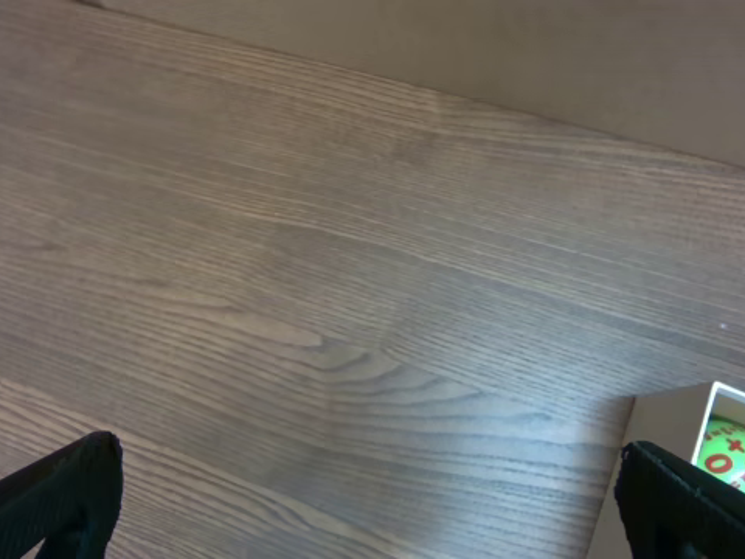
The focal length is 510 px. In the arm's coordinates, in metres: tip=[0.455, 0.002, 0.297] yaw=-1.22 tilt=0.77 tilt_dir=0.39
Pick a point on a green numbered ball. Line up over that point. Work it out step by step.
Green numbered ball: at (734, 455)
Going straight down, the gripper lands at: (389, 449)
Error right in the picture ≈ 0.214 m
Error up in the picture ≈ -0.003 m
Picture right, in the arm's axes = (cos(yaw), sin(yaw)) = (cos(-1.22), sin(-1.22)) = (0.344, -0.939)
Picture up, in the arm's axes = (-sin(yaw), cos(yaw)) = (0.939, 0.344)
Move = error right * picture right + error up * picture up = 0.214 * (0.344, -0.939) + (-0.003) * (0.939, 0.344) = (0.071, -0.202) m
Target = tip + move = (0.455, 0.002) + (0.071, -0.202) = (0.526, -0.200) m
Distance to move = sqrt(0.071^2 + (-0.202)^2) = 0.214 m
Lined up before moving (within 0.02 m)? 0.214 >= 0.02, so no
